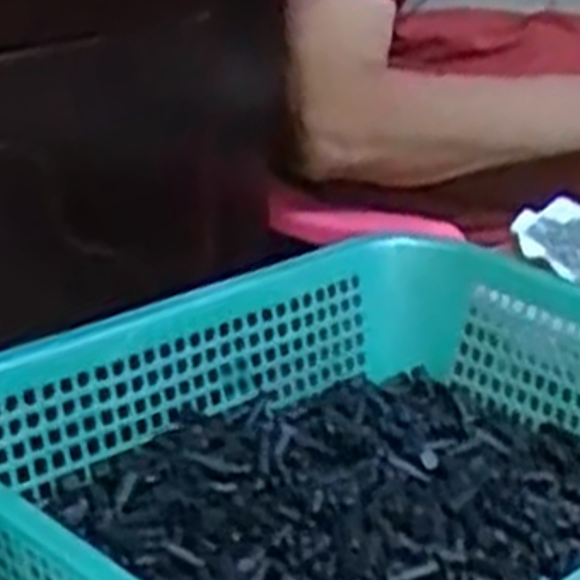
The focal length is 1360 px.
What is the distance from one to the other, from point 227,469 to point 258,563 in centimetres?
6.8

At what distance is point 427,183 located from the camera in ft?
3.667

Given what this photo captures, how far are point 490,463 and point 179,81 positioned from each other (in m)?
0.397

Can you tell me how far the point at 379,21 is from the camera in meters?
1.103

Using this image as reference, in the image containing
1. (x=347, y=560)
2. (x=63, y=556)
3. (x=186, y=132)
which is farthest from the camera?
(x=186, y=132)

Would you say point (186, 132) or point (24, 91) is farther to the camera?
point (186, 132)

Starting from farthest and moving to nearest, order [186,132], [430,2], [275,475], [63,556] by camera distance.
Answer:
[430,2] → [186,132] → [275,475] → [63,556]

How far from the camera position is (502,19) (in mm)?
1251

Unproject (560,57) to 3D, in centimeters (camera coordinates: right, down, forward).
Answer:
(24.6, -21.1, 126.3)

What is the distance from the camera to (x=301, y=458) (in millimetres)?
682

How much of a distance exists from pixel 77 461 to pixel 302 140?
46.6cm

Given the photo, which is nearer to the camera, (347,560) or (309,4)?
(347,560)

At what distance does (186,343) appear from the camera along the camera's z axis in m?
0.720

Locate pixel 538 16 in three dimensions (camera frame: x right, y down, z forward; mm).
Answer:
(231, -254, 1297)

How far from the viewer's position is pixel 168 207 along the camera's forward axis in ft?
3.304

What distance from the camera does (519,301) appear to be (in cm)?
81.3

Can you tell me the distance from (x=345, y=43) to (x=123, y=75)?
0.233 m

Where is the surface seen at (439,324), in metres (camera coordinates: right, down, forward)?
(0.091, 0.022, 0.836)

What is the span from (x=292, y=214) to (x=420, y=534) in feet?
1.716

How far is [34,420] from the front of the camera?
0.663 m

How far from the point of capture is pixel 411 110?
110.1 cm

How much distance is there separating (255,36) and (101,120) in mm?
152
